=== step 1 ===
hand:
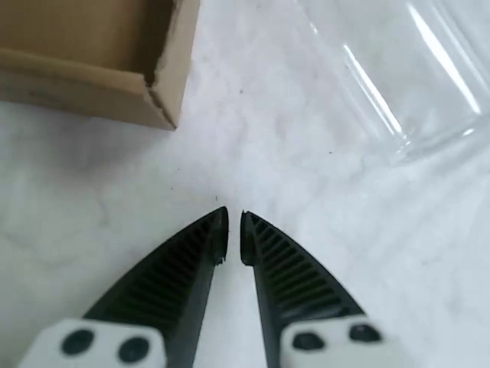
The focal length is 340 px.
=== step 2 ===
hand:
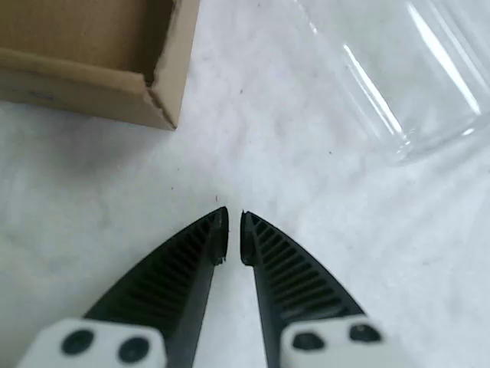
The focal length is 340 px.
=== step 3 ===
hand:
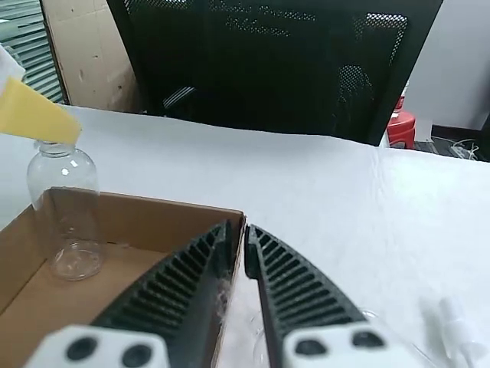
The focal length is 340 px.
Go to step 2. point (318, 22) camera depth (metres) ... 0.187
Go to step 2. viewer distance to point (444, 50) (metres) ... 0.193
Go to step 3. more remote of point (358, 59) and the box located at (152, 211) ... point (358, 59)
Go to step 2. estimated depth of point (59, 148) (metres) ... 0.170
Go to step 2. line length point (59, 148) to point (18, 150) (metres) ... 0.019
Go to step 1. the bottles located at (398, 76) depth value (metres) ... 0.190
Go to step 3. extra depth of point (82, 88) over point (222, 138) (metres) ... 0.878
